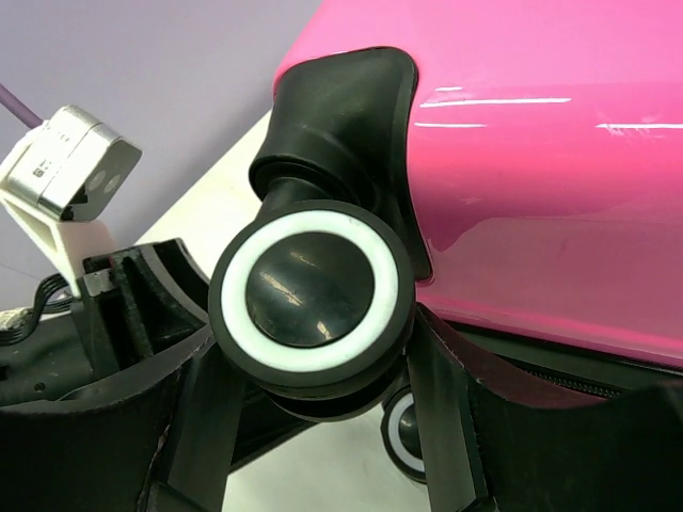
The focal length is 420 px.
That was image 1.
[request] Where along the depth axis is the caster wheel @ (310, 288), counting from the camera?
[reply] approx. 100 mm
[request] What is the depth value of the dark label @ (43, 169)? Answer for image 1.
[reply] approx. 178 mm
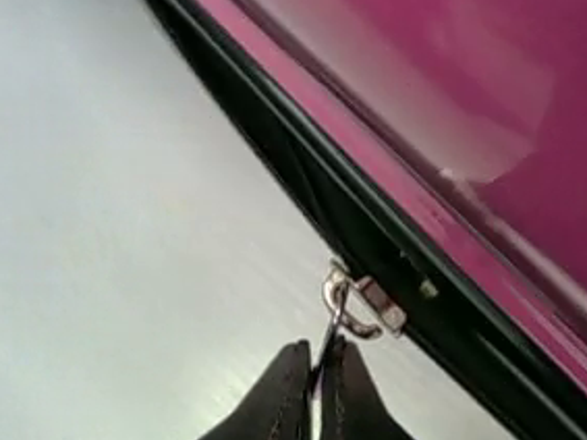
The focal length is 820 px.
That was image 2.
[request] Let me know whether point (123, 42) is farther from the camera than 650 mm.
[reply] nope
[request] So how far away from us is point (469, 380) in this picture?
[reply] approx. 229 mm
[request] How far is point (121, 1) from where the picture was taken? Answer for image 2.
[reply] approx. 312 mm
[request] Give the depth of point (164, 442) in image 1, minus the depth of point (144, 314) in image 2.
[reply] -202 mm
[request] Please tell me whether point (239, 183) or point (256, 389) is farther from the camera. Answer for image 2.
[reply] point (239, 183)
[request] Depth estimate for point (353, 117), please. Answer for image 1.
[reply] approx. 140 mm
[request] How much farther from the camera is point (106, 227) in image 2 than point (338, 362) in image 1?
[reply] 201 mm
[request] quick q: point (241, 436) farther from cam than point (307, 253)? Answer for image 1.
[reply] yep
